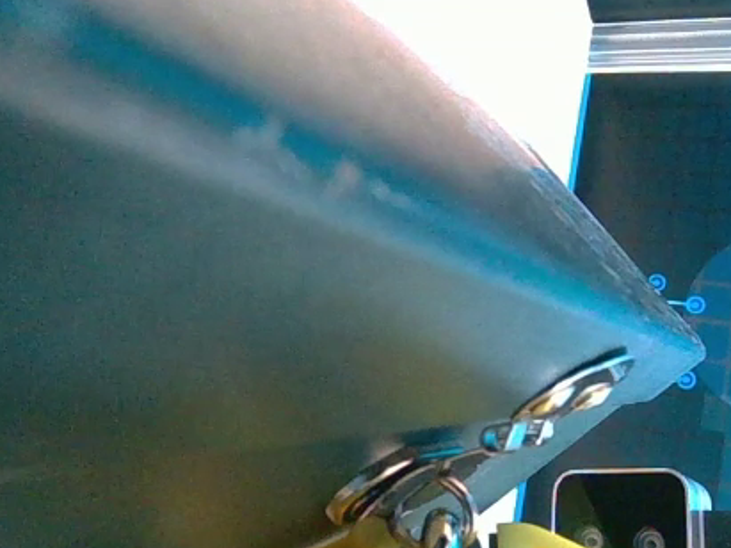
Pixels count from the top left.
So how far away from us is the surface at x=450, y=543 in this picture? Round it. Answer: Roughly 7 centimeters.
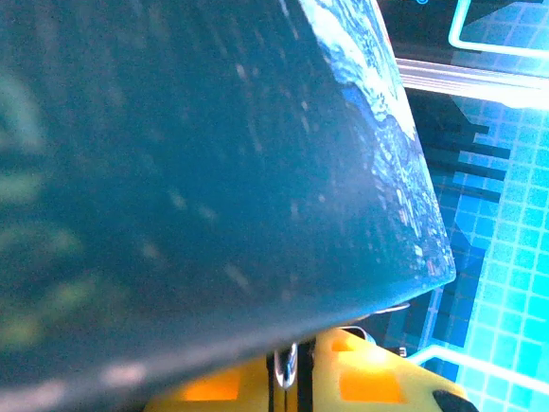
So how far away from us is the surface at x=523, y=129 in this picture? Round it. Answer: Roughly 66 centimeters.
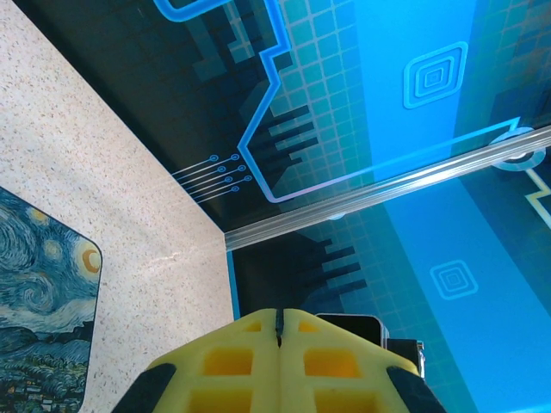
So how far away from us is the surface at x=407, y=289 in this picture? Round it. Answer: Roughly 72 centimeters.
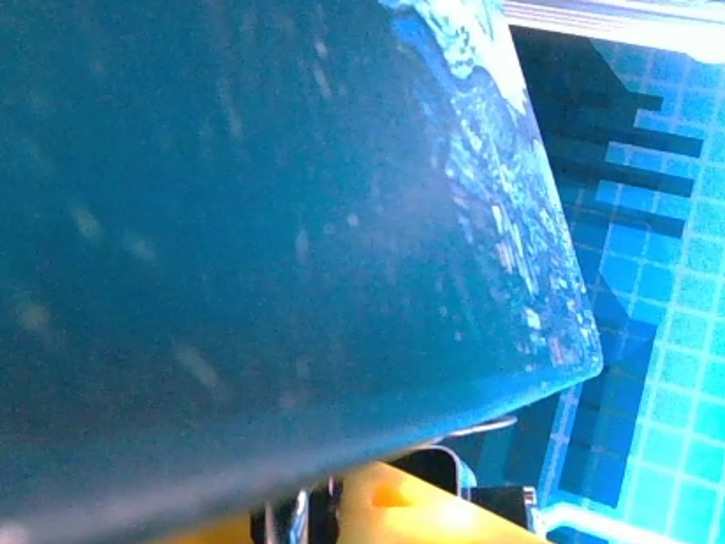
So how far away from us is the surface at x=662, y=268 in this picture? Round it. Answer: Roughly 69 centimeters.
